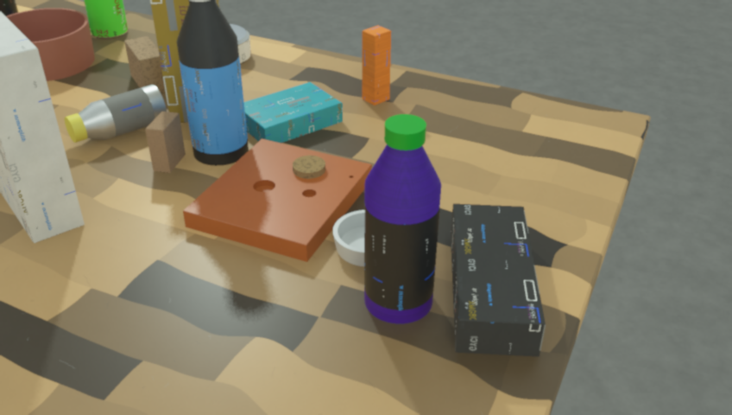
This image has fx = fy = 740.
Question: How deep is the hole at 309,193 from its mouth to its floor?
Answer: 0.006 m

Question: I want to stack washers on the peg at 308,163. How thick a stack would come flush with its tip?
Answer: 0.007 m

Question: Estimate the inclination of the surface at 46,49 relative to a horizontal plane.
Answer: 89 deg

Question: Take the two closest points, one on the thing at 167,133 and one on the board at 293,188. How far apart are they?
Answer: 0.070 m

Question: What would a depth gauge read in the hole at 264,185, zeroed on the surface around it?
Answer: 0.007 m

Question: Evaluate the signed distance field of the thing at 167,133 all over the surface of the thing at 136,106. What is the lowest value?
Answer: 0.055 m

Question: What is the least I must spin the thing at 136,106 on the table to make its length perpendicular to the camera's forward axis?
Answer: 38 deg

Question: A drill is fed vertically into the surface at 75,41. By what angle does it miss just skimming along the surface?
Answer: 1 deg

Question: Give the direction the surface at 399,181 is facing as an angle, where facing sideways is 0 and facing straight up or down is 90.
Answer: 26 deg

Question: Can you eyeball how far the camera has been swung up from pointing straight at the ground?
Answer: 55 deg

